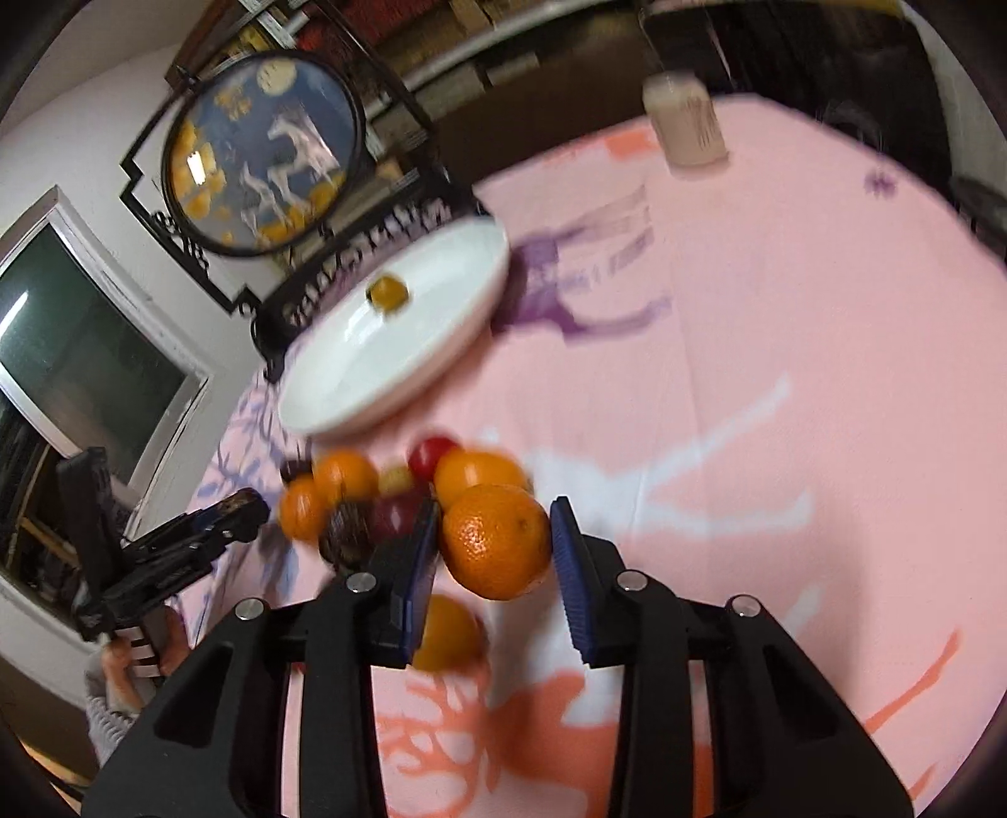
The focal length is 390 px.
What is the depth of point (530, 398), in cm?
20.8
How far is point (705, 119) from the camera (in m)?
0.227
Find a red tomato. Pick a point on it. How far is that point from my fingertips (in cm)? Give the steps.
Where the fingertips would meet: pixel (501, 517), depth ≈ 12.9 cm
Red tomato: pixel (428, 452), depth ≈ 18.6 cm
Forward = object depth - fingertip depth = 18.6 - 12.9 = 5.7 cm
Right of the fingertips ≈ -3.5 cm
Down from the fingertips ≈ -1.6 cm
Distance = √(forward² + right² + down²) = √(5.7² + (-3.5)² + (-1.6)²) = 6.9 cm
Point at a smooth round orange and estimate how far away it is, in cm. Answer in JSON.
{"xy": [495, 546], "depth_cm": 10.5}
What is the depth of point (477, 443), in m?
0.209
